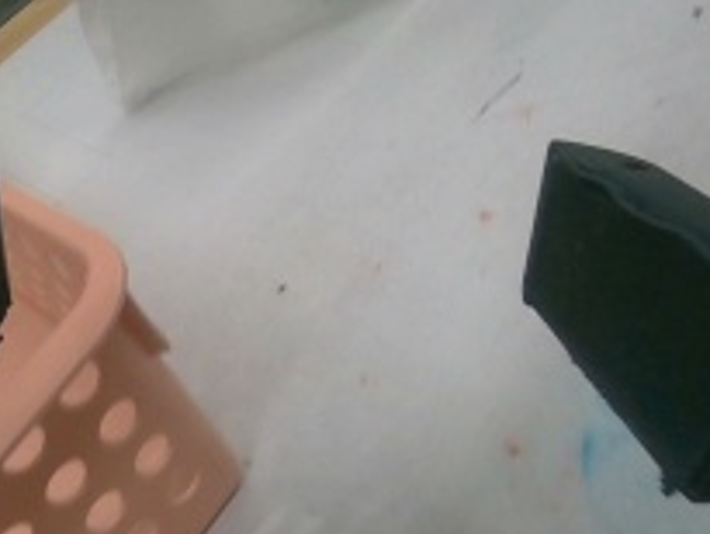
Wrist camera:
Between the point at (687, 251) and the point at (562, 19), the lens is nearest to the point at (687, 251).
The depth of the point at (490, 362) is 7.7 inches.
In the real scene, the point at (514, 1) and the point at (562, 19) are separated by 0.9 inches, point to point.
Seen from the camera, the point at (514, 1) lies at a depth of 11.3 inches.
The depth at the point at (521, 265) is 8.3 inches.
Looking through the camera, the point at (673, 341) is about 3.5 inches away.
